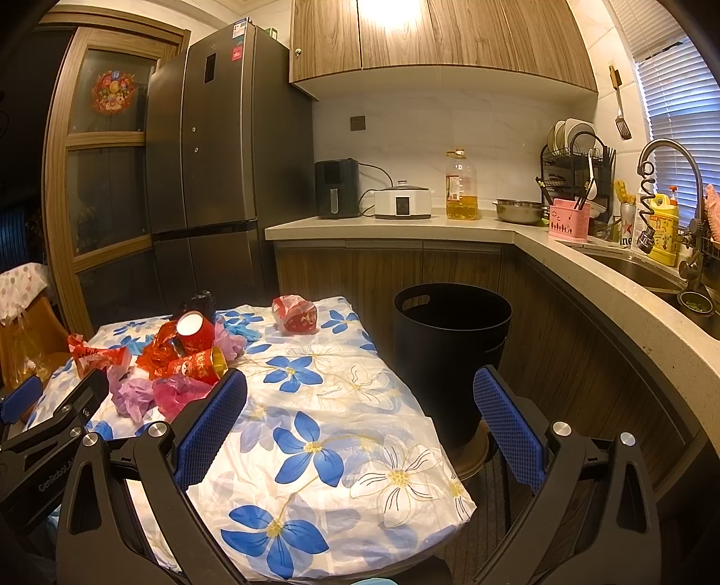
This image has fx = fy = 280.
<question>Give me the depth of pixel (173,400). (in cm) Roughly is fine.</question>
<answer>About 25 cm.</answer>
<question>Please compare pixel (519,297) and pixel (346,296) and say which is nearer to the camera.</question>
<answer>Pixel (519,297).</answer>
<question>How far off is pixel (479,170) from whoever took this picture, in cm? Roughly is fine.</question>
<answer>About 130 cm.</answer>
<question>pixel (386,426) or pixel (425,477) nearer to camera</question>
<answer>Pixel (425,477).</answer>
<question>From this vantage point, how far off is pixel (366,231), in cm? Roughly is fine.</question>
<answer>About 100 cm.</answer>
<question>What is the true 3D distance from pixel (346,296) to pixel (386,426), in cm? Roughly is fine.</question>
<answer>About 83 cm.</answer>
